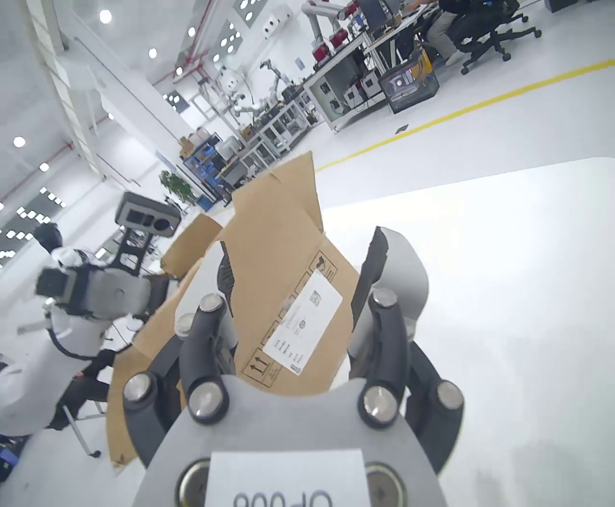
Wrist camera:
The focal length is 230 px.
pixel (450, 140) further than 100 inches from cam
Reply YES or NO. NO.
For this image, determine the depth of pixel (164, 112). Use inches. Approximately 241.3 inches.
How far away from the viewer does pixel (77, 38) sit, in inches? Approximately 162.4 inches.
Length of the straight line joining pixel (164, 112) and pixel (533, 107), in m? Approximately 7.603 metres.
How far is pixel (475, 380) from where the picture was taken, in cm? Approximately 23.7 centimetres.
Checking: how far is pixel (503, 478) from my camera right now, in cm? Approximately 17.3 centimetres.
